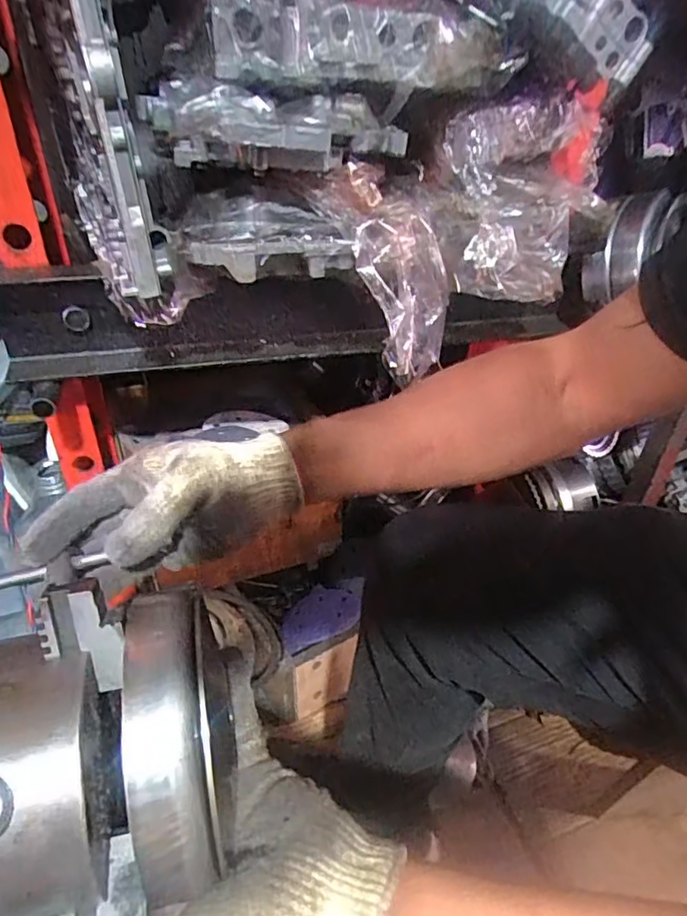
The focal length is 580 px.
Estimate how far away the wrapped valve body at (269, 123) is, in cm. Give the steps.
Edge pixels: (140, 121), (399, 128)
Actual span ≈ 20.3 cm
Apparent span = √((399 − 140)² + (128 − 121)²) = 259 px
Depth = focal length × actual span / apparent span = 580 × 20.3 / 259 = 45.5 cm
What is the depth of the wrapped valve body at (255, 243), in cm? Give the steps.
Edge pixels: (178, 231), (351, 247)
Actual span ≈ 14.4 cm
Apparent span = √((351 − 178)² + (247 − 231)²) = 174 px
Depth = focal length × actual span / apparent span = 580 × 14.4 / 174 = 48.0 cm
